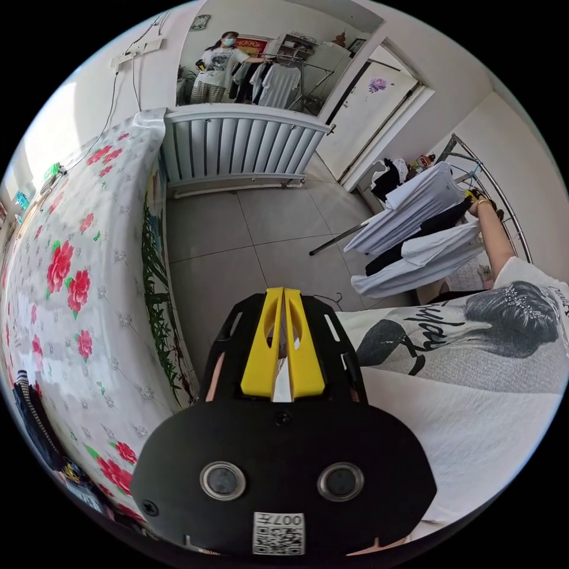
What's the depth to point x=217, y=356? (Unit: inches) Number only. 2.8
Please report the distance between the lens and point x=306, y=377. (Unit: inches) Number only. 2.6
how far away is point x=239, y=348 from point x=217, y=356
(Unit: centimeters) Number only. 1.1
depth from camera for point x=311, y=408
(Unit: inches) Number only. 1.9
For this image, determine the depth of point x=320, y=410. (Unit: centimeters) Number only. 4.8
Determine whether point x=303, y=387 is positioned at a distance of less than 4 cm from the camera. No
